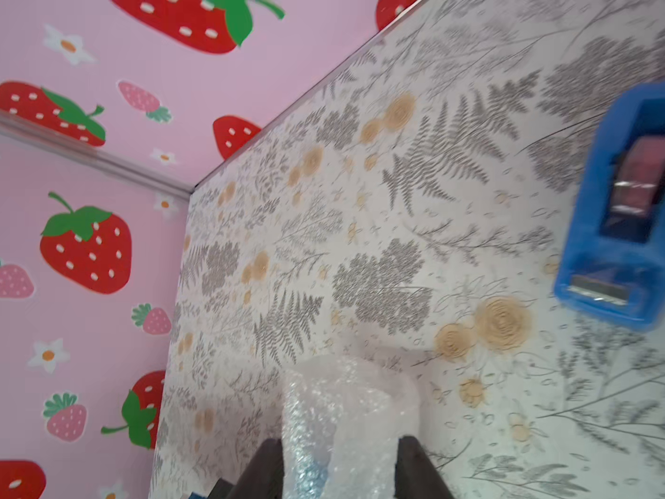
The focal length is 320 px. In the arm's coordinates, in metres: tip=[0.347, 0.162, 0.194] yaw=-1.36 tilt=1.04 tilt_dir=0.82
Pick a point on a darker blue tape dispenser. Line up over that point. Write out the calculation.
Darker blue tape dispenser: at (664, 150)
Going straight down, the gripper lands at: (524, 422)
Error right in the picture ≈ 0.098 m
Error up in the picture ≈ 0.121 m
Picture right, in the arm's axes = (cos(yaw), sin(yaw)) = (cos(-1.36), sin(-1.36)) = (0.209, -0.978)
Picture up, in the arm's axes = (-sin(yaw), cos(yaw)) = (0.978, 0.209)
Move = error right × picture right + error up × picture up = 0.098 × (0.209, -0.978) + 0.121 × (0.978, 0.209) = (0.139, -0.071) m
New position = tip + move = (0.347, 0.162) + (0.139, -0.071) = (0.486, 0.091) m
Length of the move = √(0.139² + (-0.071)²) = 0.156 m
Lined up already (within 0.02 m)? 0.156 ≥ 0.02, so no
